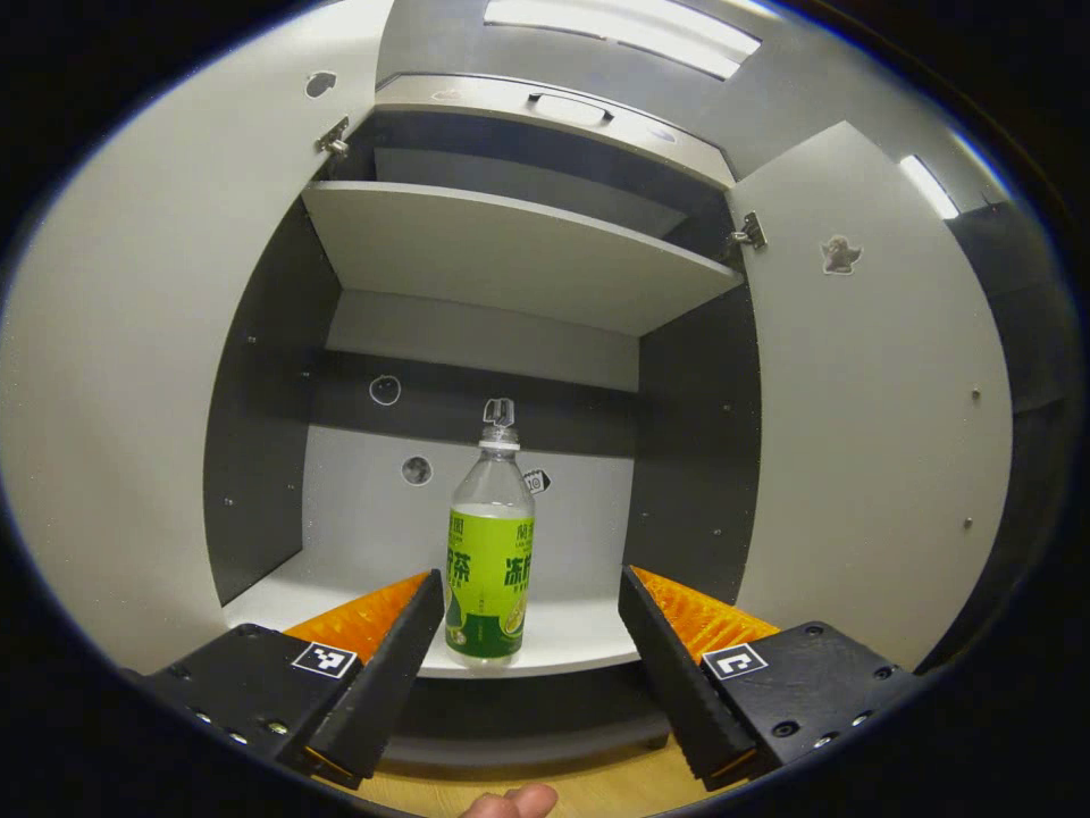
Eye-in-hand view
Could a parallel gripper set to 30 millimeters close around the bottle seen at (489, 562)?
no
